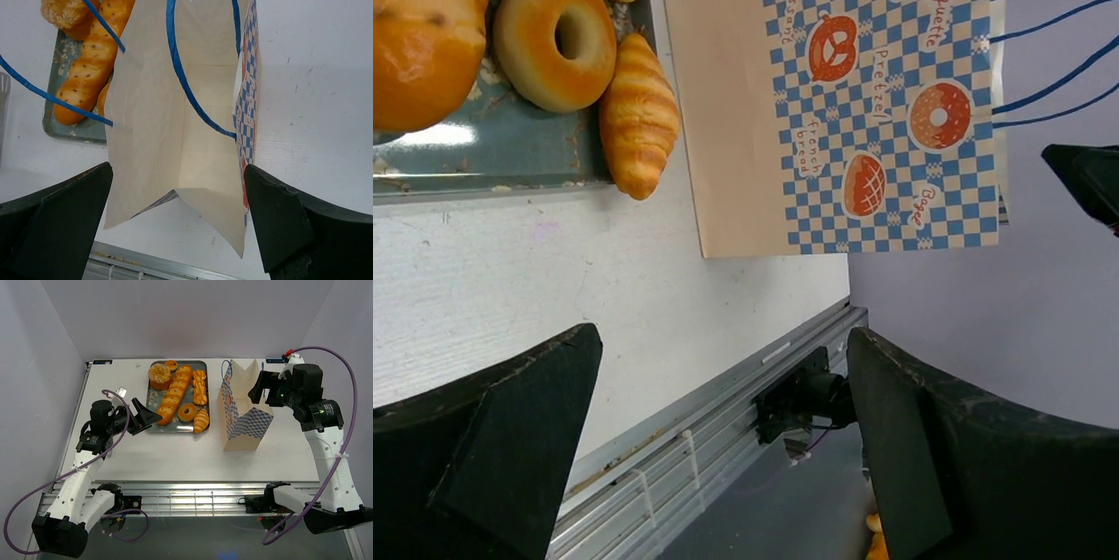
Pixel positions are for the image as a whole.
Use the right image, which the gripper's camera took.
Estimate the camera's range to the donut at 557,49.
322 mm.
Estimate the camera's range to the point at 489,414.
87 mm.
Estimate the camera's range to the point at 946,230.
364 mm.
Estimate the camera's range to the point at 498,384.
93 mm.
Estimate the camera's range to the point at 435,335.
284 mm.
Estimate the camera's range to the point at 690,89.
453 mm.
